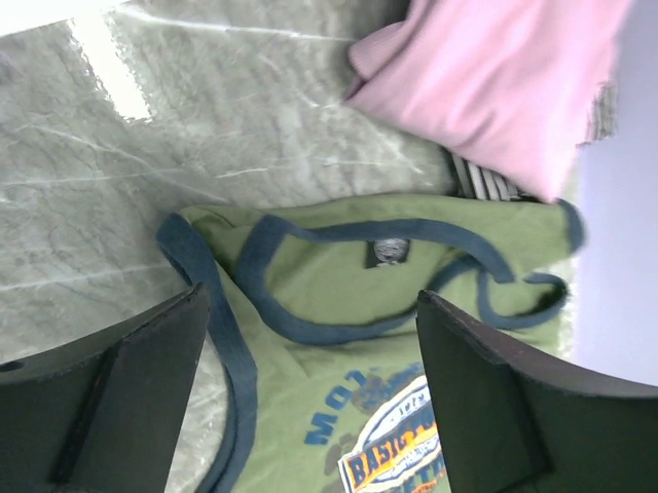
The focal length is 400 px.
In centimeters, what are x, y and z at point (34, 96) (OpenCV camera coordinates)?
(-13.0, -6.8, 17.7)

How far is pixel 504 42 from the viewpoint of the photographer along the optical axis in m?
0.238

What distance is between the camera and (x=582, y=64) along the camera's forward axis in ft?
0.912

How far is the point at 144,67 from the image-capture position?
0.640 feet

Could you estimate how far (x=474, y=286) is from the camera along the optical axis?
0.396 m

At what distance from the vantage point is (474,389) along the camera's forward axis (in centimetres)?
9.1

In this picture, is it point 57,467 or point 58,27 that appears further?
point 58,27

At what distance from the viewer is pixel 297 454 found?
1.112 ft

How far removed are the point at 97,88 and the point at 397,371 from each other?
31.7cm

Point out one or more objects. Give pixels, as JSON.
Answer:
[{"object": "shoulder straps", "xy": [205, 277]}]

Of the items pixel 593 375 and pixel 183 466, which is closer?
pixel 593 375

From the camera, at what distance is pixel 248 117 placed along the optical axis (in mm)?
229

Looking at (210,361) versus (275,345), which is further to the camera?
(275,345)

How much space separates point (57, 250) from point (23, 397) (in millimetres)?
167

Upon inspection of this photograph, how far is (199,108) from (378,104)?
0.105 m

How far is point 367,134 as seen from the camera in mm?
275

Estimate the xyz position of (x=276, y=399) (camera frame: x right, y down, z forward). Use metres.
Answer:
(-0.039, 0.115, 0.307)

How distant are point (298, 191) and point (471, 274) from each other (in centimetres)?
21.0
